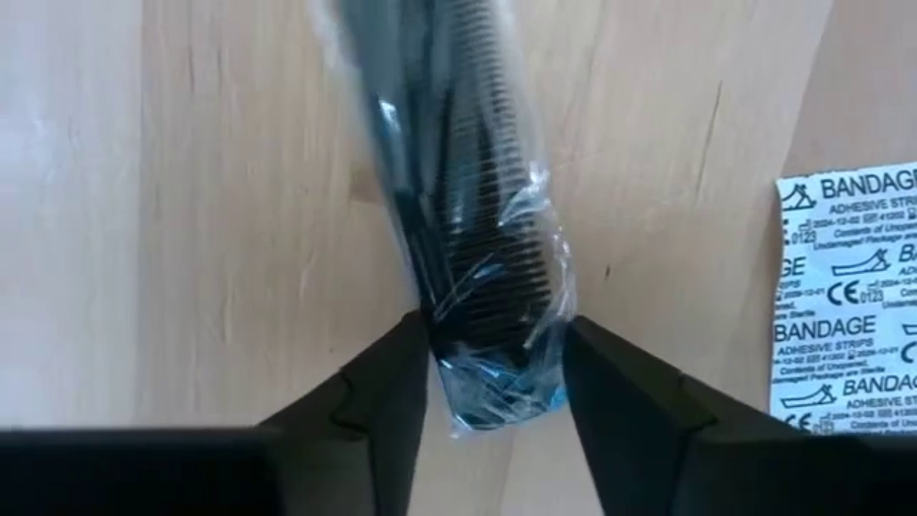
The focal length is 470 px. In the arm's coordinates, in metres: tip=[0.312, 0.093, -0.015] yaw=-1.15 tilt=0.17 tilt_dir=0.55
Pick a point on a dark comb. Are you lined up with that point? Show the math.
Dark comb: at (480, 244)
Spot straight below the gripper: (501, 333)
Offset right in the image ≈ -0.005 m
Offset up in the image ≈ 0.023 m
Image right, in the arm's axes = (cos(yaw), sin(yaw)) = (cos(-1.15), sin(-1.15)) = (0.408, -0.913)
Image up, in the arm's axes = (-sin(yaw), cos(yaw)) = (0.913, 0.408)
Move = offset right · image right + offset up · image up = -0.005 · (0.408, -0.913) + 0.023 · (0.913, 0.408) = (0.019, 0.014) m
Goal = tip + move = (0.312, 0.093) + (0.019, 0.014) = (0.331, 0.107) m
Length of the move = √(0.019² + 0.014²) = 0.024 m
Lined up (within 0.02 m)? 0.024 ≥ 0.02, so no
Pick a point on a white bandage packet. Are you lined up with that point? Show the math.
White bandage packet: at (846, 288)
Spot straight below the gripper: (501, 333)
Offset right in the image ≈ 0.080 m
Offset up in the image ≈ 0.011 m
Image right, in the arm's axes = (cos(yaw), sin(yaw)) = (cos(-1.15), sin(-1.15)) = (0.408, -0.913)
Image up, in the arm's axes = (-sin(yaw), cos(yaw)) = (0.913, 0.408)
Move = offset right · image right + offset up · image up = 0.080 · (0.408, -0.913) + 0.011 · (0.913, 0.408) = (0.043, -0.069) m
Goal = tip + move = (0.312, 0.093) + (0.043, -0.069) = (0.355, 0.024) m
Length of the move = √(0.043² + (-0.069)²) = 0.081 m
Lined up (within 0.02 m)? 0.081 ≥ 0.02, so no
